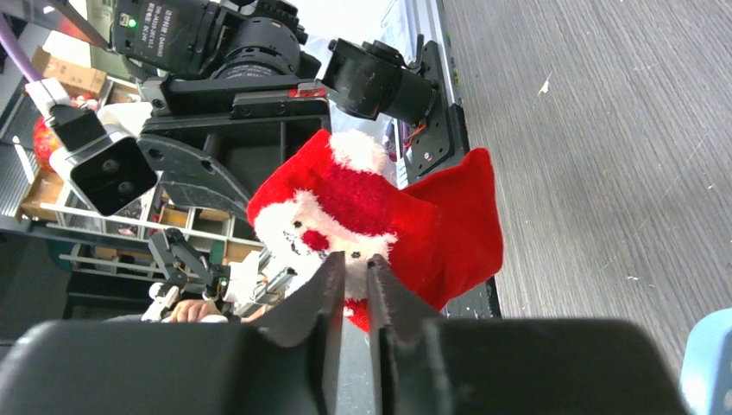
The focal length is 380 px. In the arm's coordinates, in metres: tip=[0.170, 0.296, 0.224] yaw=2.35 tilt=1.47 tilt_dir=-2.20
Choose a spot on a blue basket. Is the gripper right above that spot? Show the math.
Blue basket: at (708, 359)
Where the gripper would land: (431, 275)
Offset right in the picture ≈ 0.061 m
Offset up in the picture ≈ -0.036 m
Picture right, in the arm's axes = (cos(yaw), sin(yaw)) = (cos(2.35), sin(2.35)) = (-0.703, 0.711)
Picture up, in the arm's axes = (-sin(yaw), cos(yaw)) = (-0.711, -0.703)
Move = offset right × picture right + offset up × picture up = 0.061 × (-0.703, 0.711) + (-0.036) × (-0.711, -0.703) = (-0.017, 0.069) m
New position = tip + move = (0.170, 0.296) + (-0.017, 0.069) = (0.153, 0.365) m
Length of the move = √((-0.017)² + 0.069²) = 0.071 m
Lined up (within 0.02 m)? 0.071 ≥ 0.02, so no
